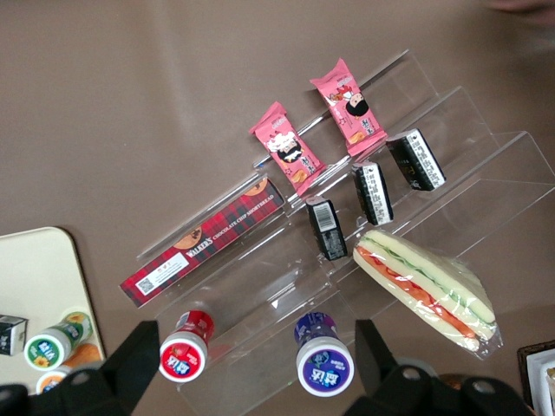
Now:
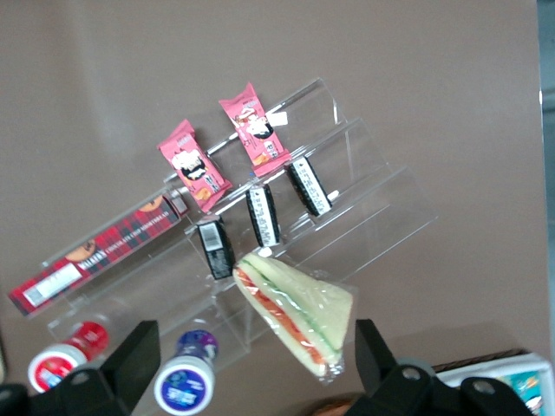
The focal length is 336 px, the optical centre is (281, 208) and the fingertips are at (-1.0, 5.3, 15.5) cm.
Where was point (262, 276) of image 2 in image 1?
[390, 252]
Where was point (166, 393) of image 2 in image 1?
[310, 374]
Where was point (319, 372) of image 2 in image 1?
[471, 346]
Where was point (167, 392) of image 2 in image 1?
[312, 373]
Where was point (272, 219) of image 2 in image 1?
[385, 196]
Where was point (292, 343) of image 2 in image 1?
[433, 318]
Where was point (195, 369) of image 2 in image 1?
[337, 349]
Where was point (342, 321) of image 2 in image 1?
[483, 293]
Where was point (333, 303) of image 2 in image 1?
[466, 277]
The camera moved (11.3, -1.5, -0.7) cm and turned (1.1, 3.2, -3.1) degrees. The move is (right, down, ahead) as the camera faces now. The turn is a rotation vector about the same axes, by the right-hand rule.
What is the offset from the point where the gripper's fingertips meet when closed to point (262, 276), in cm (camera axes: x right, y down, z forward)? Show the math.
In image 1: (390, 252)
Lens distortion: small
Without the rotation = (390, 252) rotated by (-1.1, -3.2, 3.1) degrees = (367, 263)
Disparity in x = 367 - 262 = 105 px
Pixels from centre = 367 - 281 = 86 px
Depth = (focal length * move right - pixels from centre * move ahead) / disparity = (336 * 11.3 - 86 * (-0.7)) / 105 = (3796.8 - (-60.2)) / 105 = 3857 / 105 = 36.7 cm
Right of the camera = (x - centre x) * depth / focal length = (262 - 281) * 36.7 / 336 = -2.1 cm
Down from the camera = (y - centre y) * depth / focal length = (276 - 208) * 36.7 / 336 = 7.4 cm
Offset = (right, down, depth) - fingertips = (-2.1, 7.4, 36.7) - (-1.0, 5.3, 15.5) = (-1.1, 2.1, 21.2) cm
Would the fingertips close on that exact spot? no
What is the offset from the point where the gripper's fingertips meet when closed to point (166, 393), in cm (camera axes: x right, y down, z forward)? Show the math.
In image 1: (310, 374)
Lens distortion: small
Without the rotation = (310, 374) rotated by (-1.1, -3.2, 3.1) degrees = (282, 383)
Disparity in x = 282 - 166 = 116 px
Pixels from centre = 282 - 281 = 1 px
Depth = (focal length * move right - pixels from centre * move ahead) / disparity = (336 * 11.3 - 1 * (-0.7)) / 116 = (3796.8 - (-0.7)) / 116 = 3797.5 / 116 = 32.7 cm
Right of the camera ≈ -11.4 cm
Down from the camera ≈ 18.2 cm
Offset = (right, down, depth) - fingertips = (-11.4, 18.2, 32.7) - (-1.0, 5.3, 15.5) = (-10.4, 12.9, 17.2) cm
Would the fingertips close on that exact spot? no
